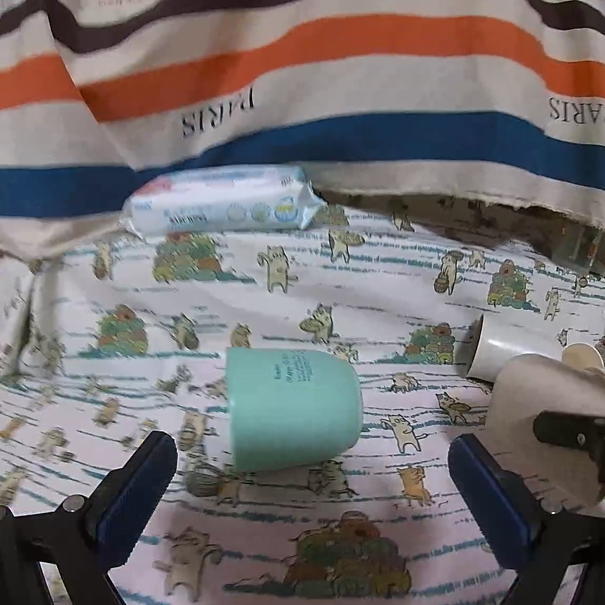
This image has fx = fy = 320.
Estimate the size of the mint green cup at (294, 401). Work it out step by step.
Physical size ≈ 8.1 cm
Endpoints: (291, 350), (299, 466)
Size in pixels = √((299 - 291)² + (466 - 350)²) = 116 px
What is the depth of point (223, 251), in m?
0.32
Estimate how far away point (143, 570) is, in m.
0.14
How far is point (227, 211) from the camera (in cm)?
30.2
